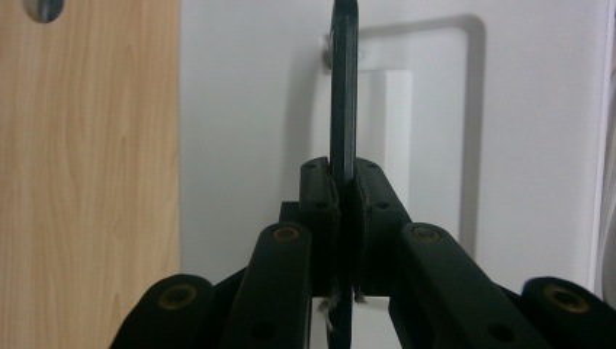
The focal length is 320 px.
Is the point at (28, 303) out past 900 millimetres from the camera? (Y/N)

N

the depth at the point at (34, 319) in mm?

365 millimetres

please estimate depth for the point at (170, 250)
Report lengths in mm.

346 millimetres

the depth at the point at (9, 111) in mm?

355 millimetres

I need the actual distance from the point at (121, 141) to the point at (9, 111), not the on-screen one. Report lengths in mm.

138 millimetres

